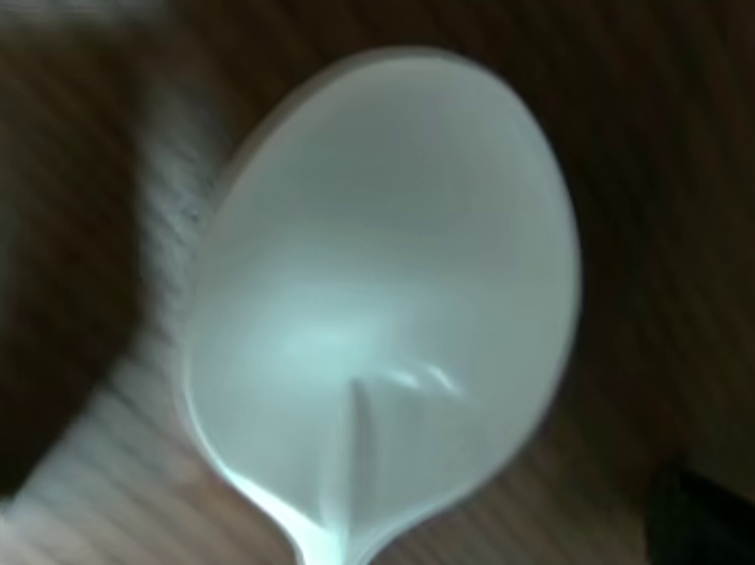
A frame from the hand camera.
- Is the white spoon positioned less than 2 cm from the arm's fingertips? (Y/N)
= N
